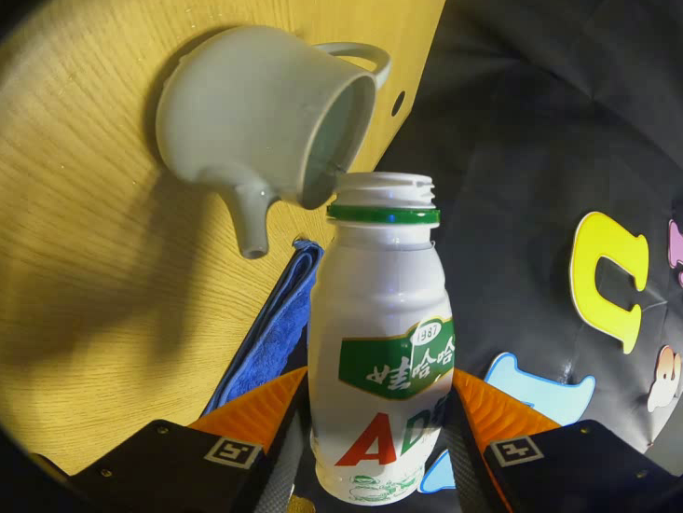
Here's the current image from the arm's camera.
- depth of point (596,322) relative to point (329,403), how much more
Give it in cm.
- 30.2 centimeters.
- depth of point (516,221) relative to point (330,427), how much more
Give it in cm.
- 37.6 centimeters.
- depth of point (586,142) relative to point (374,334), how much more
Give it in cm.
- 35.7 centimeters.
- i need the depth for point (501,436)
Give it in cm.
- 7.1 centimeters.
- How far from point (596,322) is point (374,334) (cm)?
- 58.1 centimeters.
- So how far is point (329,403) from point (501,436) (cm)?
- 6.2 centimeters.
